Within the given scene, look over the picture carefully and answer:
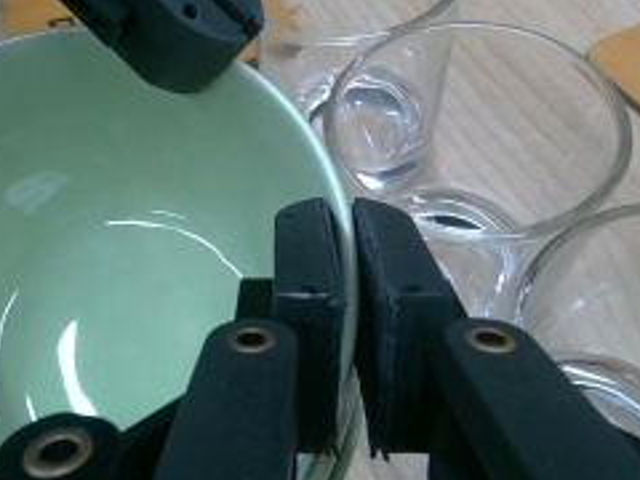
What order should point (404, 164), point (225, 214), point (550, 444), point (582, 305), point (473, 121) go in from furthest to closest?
point (473, 121)
point (404, 164)
point (582, 305)
point (225, 214)
point (550, 444)

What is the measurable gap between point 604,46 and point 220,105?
8.20 inches

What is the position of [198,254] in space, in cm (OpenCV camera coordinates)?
(-3.8, 0.4, 18.0)

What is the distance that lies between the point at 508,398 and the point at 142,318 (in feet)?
0.460

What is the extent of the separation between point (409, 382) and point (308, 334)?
15mm

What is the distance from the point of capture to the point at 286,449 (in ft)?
0.178

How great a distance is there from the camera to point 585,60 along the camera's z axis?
25.7cm

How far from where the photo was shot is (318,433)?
0.256ft

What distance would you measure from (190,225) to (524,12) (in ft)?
0.697

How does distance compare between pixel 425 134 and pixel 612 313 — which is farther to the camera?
pixel 425 134

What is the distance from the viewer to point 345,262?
0.297 feet

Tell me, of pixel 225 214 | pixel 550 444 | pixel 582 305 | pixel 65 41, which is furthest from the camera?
pixel 582 305

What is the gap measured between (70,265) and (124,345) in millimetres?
31

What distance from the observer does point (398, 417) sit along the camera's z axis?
0.258 feet

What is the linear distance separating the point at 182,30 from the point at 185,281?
0.083m

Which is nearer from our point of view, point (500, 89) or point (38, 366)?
point (38, 366)

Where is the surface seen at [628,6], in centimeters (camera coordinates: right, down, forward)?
(15.1, -11.5, 28.6)

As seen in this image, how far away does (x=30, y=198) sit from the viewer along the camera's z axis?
0.565ft

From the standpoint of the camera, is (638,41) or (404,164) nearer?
(404,164)

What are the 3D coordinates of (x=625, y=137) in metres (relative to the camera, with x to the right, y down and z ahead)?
(0.122, -0.041, 0.236)

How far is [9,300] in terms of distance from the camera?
0.176 metres

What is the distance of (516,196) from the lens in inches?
9.13

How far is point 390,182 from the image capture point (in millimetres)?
231
